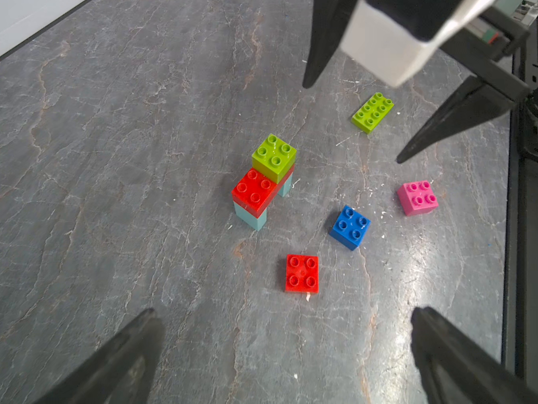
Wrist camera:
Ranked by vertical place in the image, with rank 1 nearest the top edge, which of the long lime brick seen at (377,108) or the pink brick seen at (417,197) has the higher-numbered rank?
the pink brick
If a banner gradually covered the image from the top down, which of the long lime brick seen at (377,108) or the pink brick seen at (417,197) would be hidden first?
the long lime brick
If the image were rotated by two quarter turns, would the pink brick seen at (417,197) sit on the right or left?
left
